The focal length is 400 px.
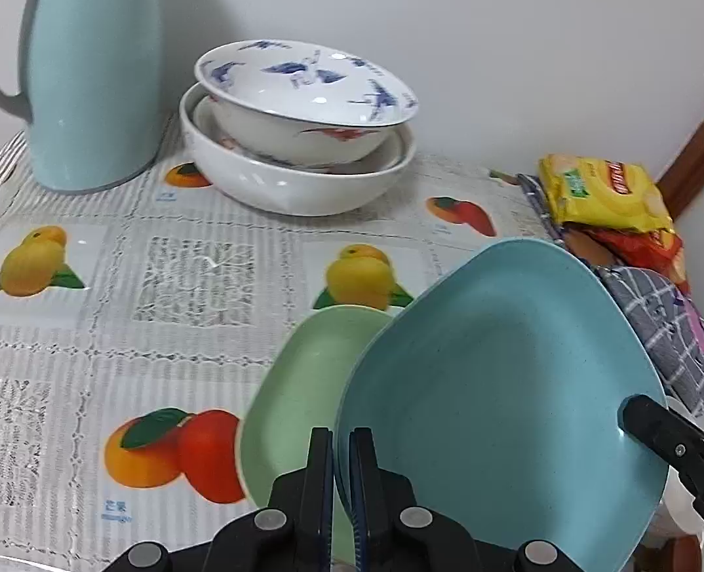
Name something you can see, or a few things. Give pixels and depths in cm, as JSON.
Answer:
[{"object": "blue plate", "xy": [496, 407], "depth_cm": 15.0}, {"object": "wider white bowl", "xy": [293, 184], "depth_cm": 26.0}, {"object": "pale blue jug", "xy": [90, 59], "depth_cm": 20.4}, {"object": "green plate", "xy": [299, 400], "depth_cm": 21.5}, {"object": "blue-patterned bowl", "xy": [306, 92], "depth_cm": 36.6}, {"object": "table", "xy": [37, 341], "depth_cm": 19.2}]

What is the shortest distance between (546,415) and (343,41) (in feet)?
1.275

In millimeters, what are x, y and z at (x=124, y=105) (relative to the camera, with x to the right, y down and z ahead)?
(-172, -146, 255)

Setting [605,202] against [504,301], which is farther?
[605,202]

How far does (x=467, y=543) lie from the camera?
6.2 cm

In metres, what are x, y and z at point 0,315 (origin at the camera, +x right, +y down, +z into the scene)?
(-0.232, 0.010, 0.191)

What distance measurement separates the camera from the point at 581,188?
1.388 feet

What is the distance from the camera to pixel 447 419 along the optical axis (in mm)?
142

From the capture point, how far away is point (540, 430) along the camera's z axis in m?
0.152

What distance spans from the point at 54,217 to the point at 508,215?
17.87 inches

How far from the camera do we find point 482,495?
0.134 m

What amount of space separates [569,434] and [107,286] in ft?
0.918

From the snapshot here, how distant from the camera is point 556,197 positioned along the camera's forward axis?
442 mm

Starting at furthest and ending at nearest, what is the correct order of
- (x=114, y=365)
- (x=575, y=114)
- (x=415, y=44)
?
1. (x=575, y=114)
2. (x=415, y=44)
3. (x=114, y=365)

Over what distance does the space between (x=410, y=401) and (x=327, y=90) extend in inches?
12.98

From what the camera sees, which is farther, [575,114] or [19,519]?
[575,114]

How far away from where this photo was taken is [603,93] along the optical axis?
443 mm

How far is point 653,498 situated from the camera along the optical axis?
0.407 feet
